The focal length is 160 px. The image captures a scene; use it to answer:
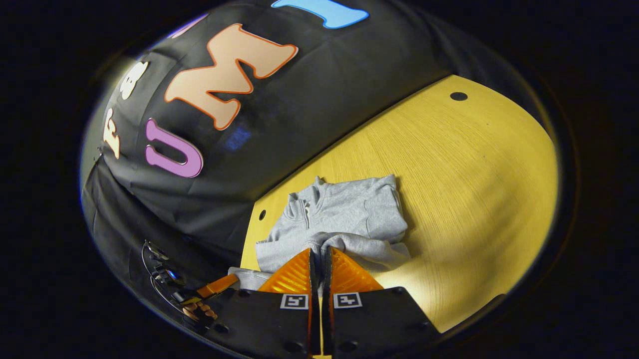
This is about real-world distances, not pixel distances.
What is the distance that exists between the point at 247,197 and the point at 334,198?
0.45 m

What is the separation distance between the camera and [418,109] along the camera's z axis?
0.36 meters

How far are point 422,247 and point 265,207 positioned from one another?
597 millimetres

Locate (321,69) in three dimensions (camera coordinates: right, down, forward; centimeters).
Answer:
(0.2, -32.9, 31.0)

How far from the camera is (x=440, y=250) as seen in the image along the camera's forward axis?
17.0 centimetres

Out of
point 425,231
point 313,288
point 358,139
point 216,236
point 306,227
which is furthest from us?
point 216,236

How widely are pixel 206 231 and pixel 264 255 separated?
577mm

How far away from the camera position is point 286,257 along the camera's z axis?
36.6 centimetres

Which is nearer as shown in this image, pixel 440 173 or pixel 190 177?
pixel 440 173

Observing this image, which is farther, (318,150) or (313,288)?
(318,150)

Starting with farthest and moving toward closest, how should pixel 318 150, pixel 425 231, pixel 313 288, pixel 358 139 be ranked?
pixel 318 150
pixel 358 139
pixel 425 231
pixel 313 288

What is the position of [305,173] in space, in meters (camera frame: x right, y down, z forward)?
(-0.052, -0.040, 0.577)

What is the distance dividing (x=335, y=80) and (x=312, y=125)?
167 millimetres

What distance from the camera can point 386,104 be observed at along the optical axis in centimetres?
42.2

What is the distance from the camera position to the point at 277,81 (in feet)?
1.08

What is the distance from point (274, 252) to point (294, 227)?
102 millimetres

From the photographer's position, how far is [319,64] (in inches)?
11.76

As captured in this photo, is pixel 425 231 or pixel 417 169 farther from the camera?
pixel 417 169

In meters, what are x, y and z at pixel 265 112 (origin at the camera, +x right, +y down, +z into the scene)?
(-0.155, -0.227, 0.393)

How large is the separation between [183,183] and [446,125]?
0.93 meters

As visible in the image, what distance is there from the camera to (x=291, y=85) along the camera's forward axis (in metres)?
0.34

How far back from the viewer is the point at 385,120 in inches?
17.26

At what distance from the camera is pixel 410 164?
0.990ft
